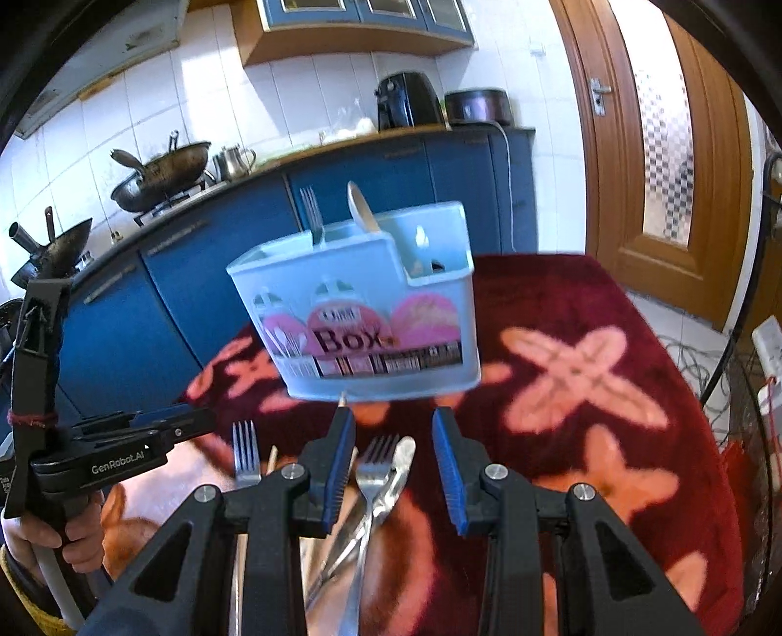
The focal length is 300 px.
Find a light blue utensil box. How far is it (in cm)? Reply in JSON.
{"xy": [370, 316], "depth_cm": 21.4}
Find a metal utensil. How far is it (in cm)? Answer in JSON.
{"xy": [373, 471], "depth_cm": 18.4}
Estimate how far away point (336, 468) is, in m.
0.084
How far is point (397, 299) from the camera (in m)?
0.205
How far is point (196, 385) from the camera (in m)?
0.336
